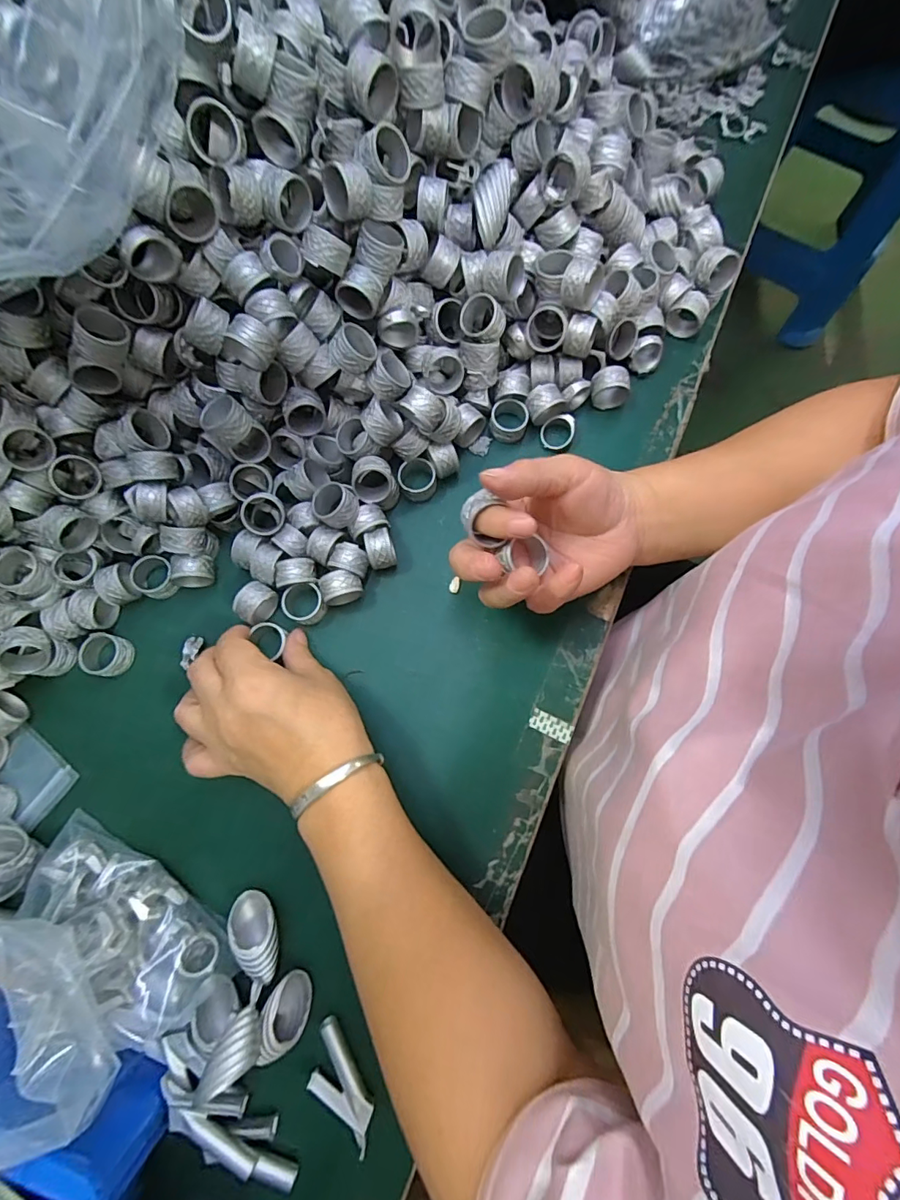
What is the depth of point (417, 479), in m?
0.348
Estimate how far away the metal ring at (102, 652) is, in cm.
33.1
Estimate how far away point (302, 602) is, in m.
0.327
